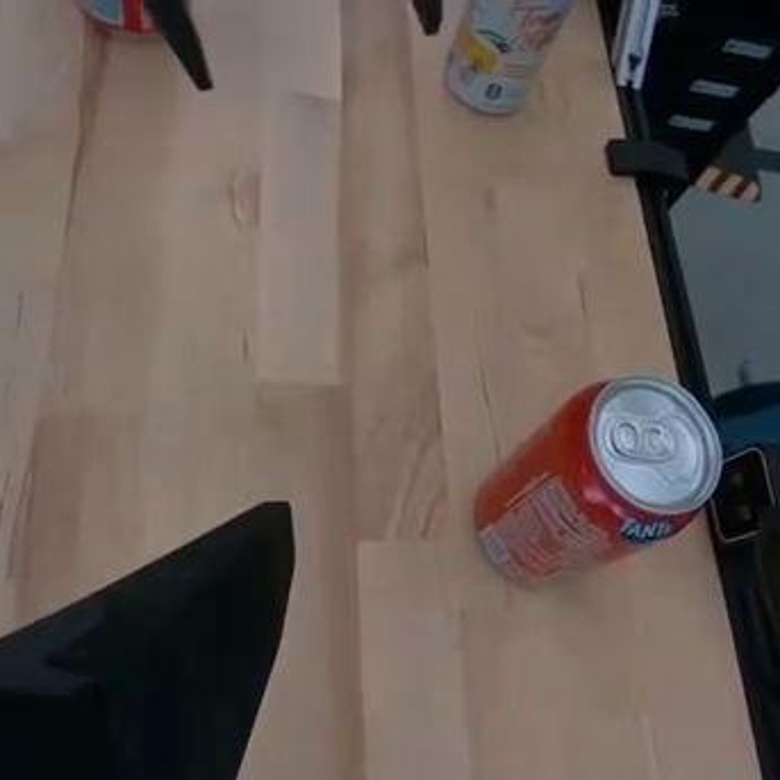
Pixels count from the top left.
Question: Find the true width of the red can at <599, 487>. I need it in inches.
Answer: 2.4 in.

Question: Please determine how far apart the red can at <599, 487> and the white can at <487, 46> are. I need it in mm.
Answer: 297 mm.

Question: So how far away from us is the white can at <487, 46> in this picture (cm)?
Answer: 43.0 cm.

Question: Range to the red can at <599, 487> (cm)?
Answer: 26.2 cm.

